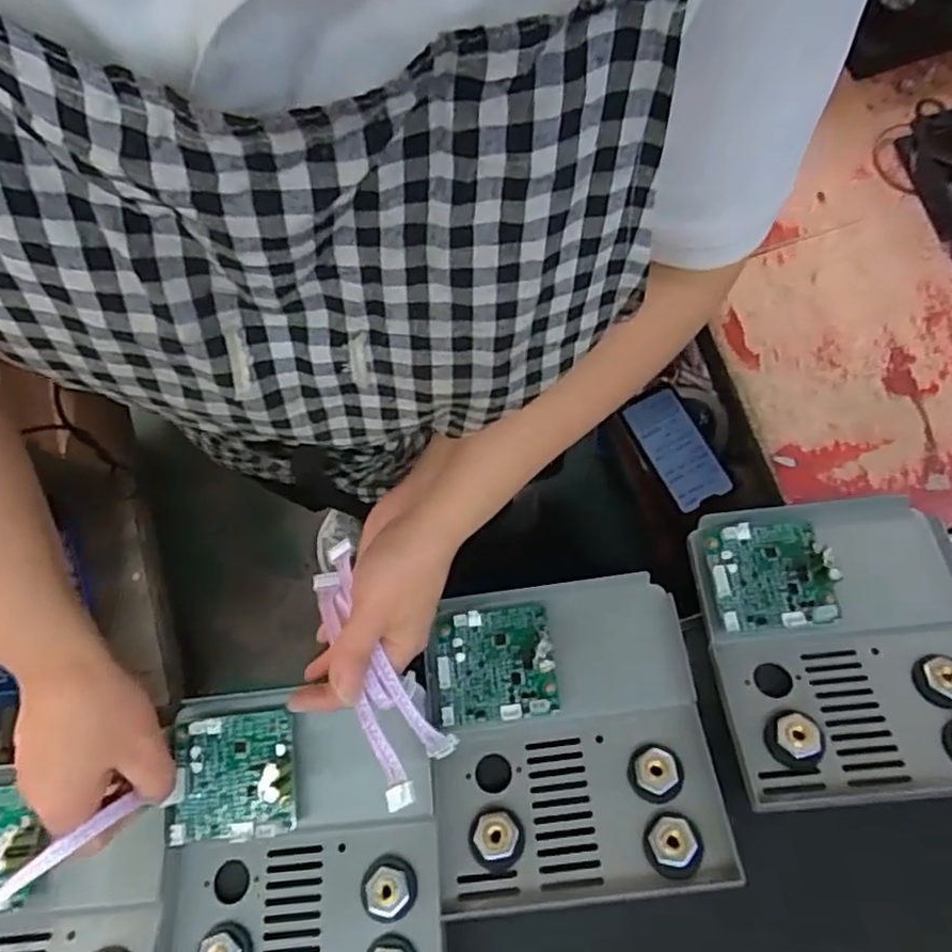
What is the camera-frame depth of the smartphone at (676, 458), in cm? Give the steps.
Opposite edges: (641, 396), (706, 501)
Real span parallel to the image plane ≈ 14.6 cm
Span in the image = √((706 − 641)² + (501 − 396)²) = 123 px
Focal length ≈ 670 px
Distance = focal length × real span / span in the image = 670 × 14.6 / 123 = 79.5 cm
